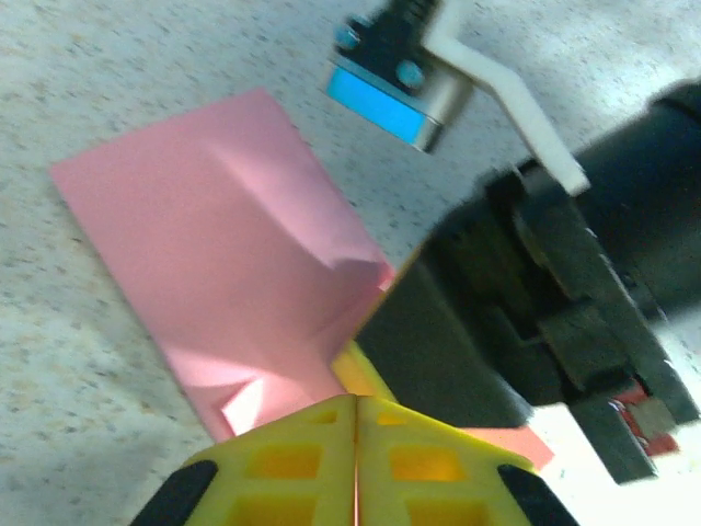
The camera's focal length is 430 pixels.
Question: Which is nearer to us in this shot, the spot at [532, 369] or the paper at pixel [219, 252]?
Answer: the spot at [532, 369]

Question: What's the range from the camera to the spot at [615, 219]?
Answer: about 10.1 centimetres

Question: Am I right that the spot at [443, 197] is closer to the camera than the spot at [232, 308], or not? Answer yes or no.
Answer: no

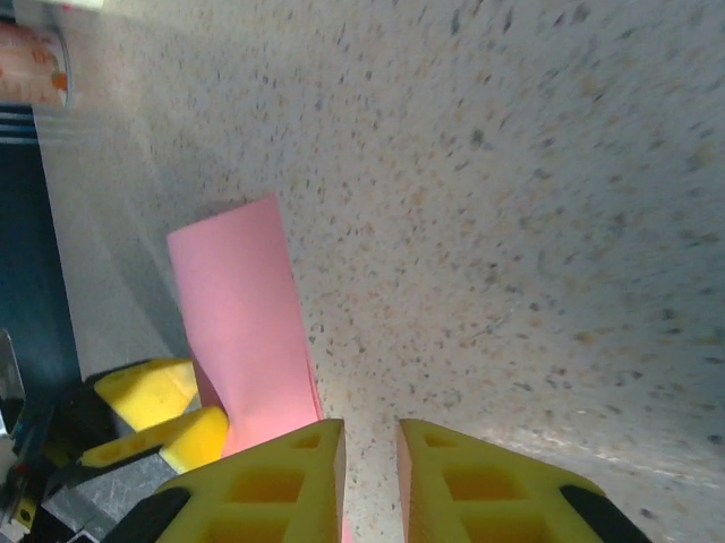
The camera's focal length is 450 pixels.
Question: Which is nearer to us in this shot, the pink paper at pixel [238, 317] or the spot at [165, 247]?
Answer: the pink paper at pixel [238, 317]

Question: What's the range from the camera to the spot at [605, 260]?
Answer: about 10.0 centimetres

Question: Am I right that the spot at [483, 214] is closer to the camera than the spot at [168, 36], or not? Answer yes or no.
Answer: yes

